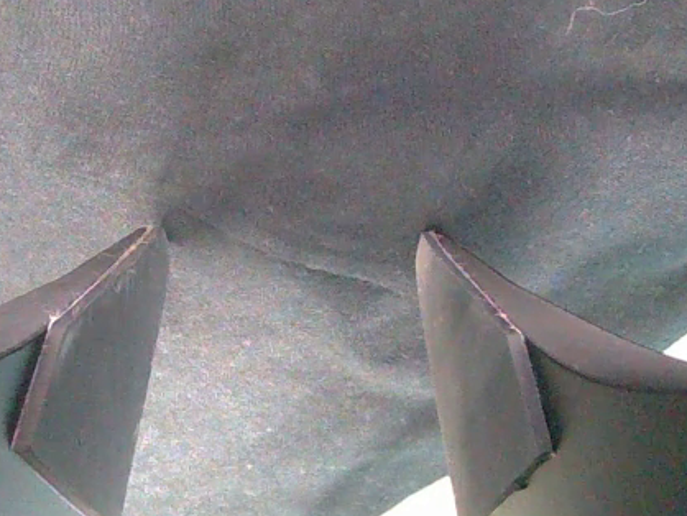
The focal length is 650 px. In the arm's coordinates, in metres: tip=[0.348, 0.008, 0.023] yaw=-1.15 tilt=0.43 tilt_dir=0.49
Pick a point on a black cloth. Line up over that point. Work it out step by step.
Black cloth: at (281, 17)
Going straight down, the gripper lands at: (289, 229)
Offset right in the image ≈ -0.002 m
Offset up in the image ≈ 0.051 m
Image right, in the arm's axes = (cos(yaw), sin(yaw)) = (cos(-1.15), sin(-1.15)) = (0.408, -0.913)
Image up, in the arm's axes = (-sin(yaw), cos(yaw)) = (0.913, 0.408)
Move = offset right × image right + offset up × image up = -0.002 × (0.408, -0.913) + 0.051 × (0.913, 0.408) = (0.046, 0.023) m
New position = tip + move = (0.348, 0.008) + (0.046, 0.023) = (0.394, 0.031) m
Length of the move = √(0.046² + 0.023²) = 0.051 m
Lined up already (within 0.02 m)? 0.051 ≥ 0.02, so no
